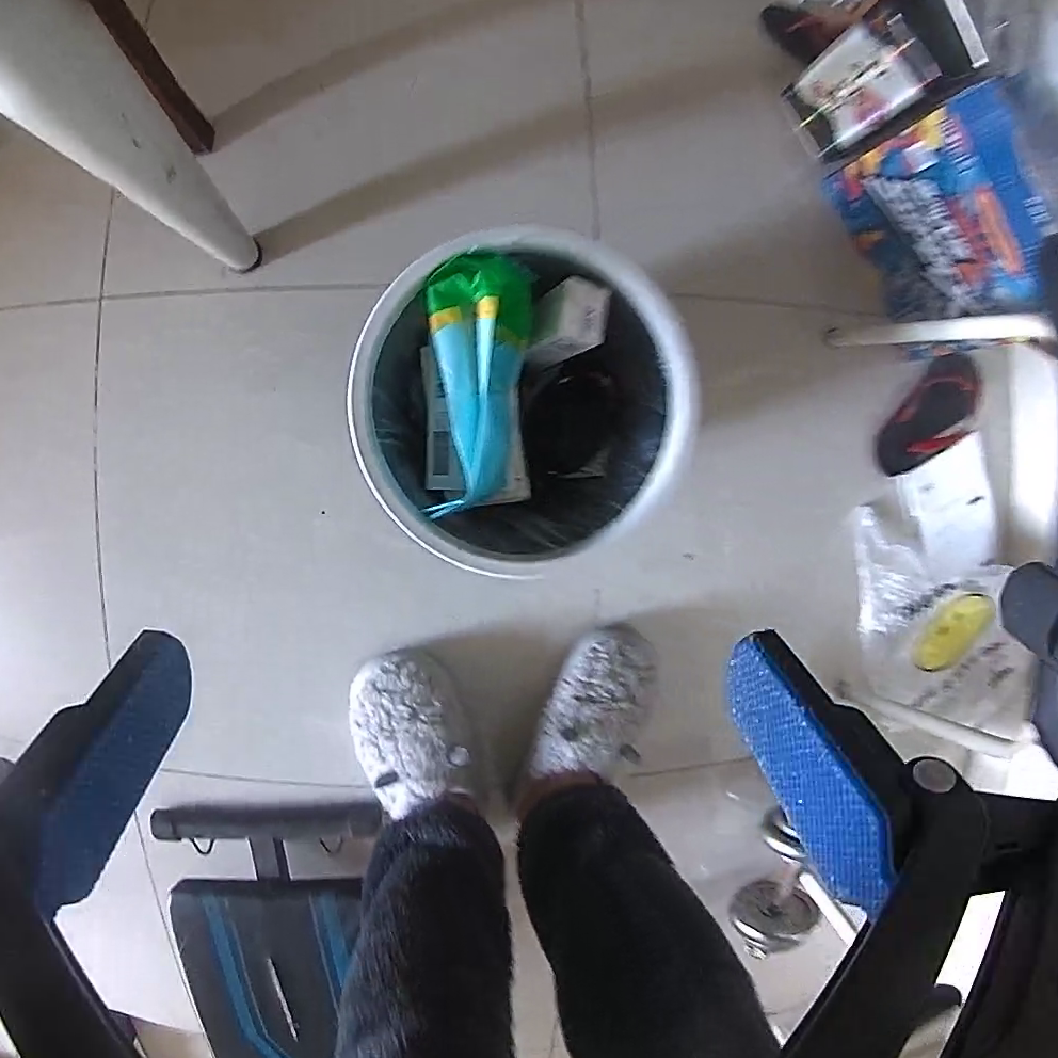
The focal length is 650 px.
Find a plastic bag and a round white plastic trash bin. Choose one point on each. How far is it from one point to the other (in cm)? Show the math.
Plastic bag: at (939, 652), depth ≈ 63.9 cm
Round white plastic trash bin: at (642, 319), depth ≈ 46.4 cm
Offset across the image ≈ 60.8 cm
Depth offset = 63.9 - 46.4 = 17.5 cm
Straight-line distance = √(offset across the image² + depth offset²) = √(60.8² + 17.5²) = 63.3 cm
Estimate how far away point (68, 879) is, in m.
0.06
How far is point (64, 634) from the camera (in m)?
0.69
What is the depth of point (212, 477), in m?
0.70
